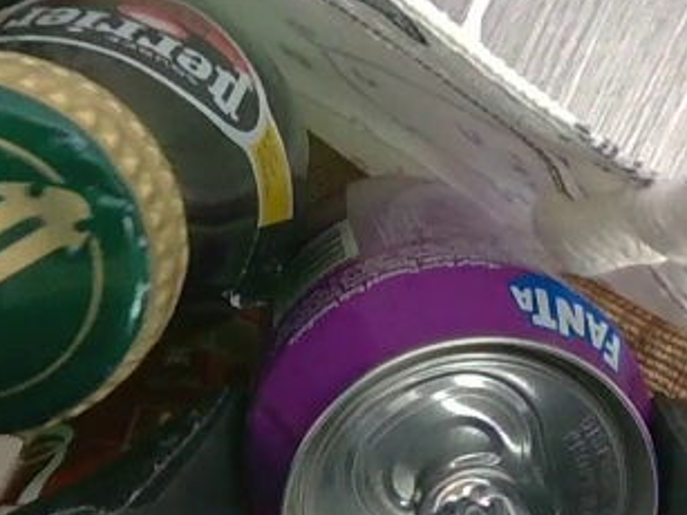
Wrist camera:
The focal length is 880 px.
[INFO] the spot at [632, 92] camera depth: 10.3 inches
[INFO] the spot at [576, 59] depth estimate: 10.1 inches
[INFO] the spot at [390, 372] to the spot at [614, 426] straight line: 1.2 inches
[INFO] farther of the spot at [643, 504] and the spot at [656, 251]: The spot at [643, 504]
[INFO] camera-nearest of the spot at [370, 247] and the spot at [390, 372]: The spot at [390, 372]
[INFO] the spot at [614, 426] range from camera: 4.5 inches
